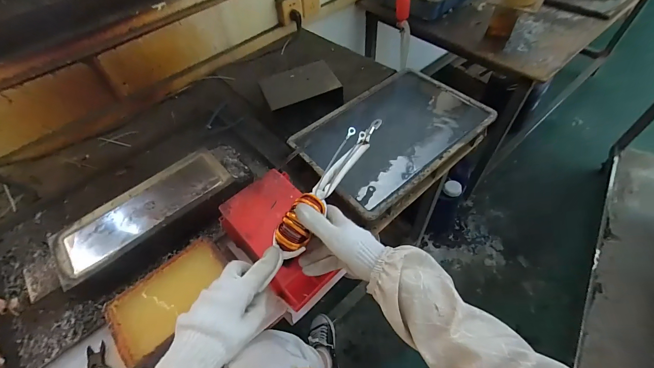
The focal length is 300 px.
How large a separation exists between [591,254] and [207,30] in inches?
71.65

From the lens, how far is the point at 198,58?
1.032 meters

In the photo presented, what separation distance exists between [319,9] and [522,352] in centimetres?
130.0

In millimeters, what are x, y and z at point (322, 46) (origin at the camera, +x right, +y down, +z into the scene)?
(-16, -514, 1135)

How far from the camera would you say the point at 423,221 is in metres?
1.211

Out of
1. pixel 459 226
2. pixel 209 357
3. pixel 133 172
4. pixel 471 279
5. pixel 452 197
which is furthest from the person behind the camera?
pixel 459 226

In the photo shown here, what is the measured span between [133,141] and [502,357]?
99.7 cm

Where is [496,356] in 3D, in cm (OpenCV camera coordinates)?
(16.8, 17.1, 30.0)

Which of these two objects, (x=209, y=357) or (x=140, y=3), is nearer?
(x=209, y=357)

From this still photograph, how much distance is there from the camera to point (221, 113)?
0.890m

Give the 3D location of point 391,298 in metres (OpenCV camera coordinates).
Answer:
(0.075, 0.134, 0.354)

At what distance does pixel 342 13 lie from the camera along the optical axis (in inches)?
52.24

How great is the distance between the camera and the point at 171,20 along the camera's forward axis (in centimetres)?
92.7

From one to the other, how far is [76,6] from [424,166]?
3.116 feet

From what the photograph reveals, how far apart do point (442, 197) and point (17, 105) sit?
1.438 m

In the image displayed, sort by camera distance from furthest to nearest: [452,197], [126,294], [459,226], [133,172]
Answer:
1. [459,226]
2. [452,197]
3. [133,172]
4. [126,294]

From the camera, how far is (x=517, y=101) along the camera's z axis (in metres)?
1.108

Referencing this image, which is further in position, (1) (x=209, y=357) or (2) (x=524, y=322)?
(2) (x=524, y=322)

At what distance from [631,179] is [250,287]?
220.7cm

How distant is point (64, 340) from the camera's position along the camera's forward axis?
0.555m

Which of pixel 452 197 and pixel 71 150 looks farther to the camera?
pixel 452 197

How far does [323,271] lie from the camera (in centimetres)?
45.5

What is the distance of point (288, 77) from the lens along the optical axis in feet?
2.885
